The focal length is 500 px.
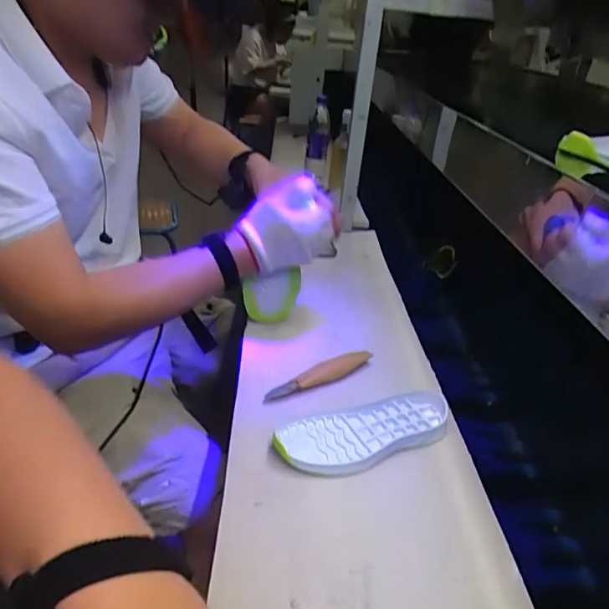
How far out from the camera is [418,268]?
1097mm

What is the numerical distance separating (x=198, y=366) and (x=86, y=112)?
1.681 ft

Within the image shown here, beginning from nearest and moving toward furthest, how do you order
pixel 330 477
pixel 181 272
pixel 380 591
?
1. pixel 380 591
2. pixel 330 477
3. pixel 181 272

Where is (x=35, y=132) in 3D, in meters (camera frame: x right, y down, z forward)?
(-0.288, -0.184, 0.533)

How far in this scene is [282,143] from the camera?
6.589 ft

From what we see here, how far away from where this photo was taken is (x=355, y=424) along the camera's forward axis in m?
0.57

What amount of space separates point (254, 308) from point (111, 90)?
38.0 cm

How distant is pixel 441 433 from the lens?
57.1 cm

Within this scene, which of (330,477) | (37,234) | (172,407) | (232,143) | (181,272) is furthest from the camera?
(232,143)

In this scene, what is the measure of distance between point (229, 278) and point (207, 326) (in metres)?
0.34

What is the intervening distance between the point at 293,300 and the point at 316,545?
382 millimetres

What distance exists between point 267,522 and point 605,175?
1.556 ft

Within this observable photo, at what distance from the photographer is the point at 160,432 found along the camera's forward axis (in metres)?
0.72

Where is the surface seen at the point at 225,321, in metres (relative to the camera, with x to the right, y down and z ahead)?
(-0.174, 0.038, 1.092)

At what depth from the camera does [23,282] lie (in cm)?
58.3

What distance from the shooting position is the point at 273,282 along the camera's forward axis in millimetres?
724

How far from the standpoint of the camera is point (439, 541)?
1.490 feet

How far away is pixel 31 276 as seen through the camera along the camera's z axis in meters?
0.58

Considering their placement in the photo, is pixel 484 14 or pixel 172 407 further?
pixel 484 14

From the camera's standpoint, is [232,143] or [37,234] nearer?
[37,234]

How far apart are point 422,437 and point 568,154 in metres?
0.33

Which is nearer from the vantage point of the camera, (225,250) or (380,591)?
(380,591)

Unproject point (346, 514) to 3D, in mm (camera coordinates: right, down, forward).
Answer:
(40, 198, 470)
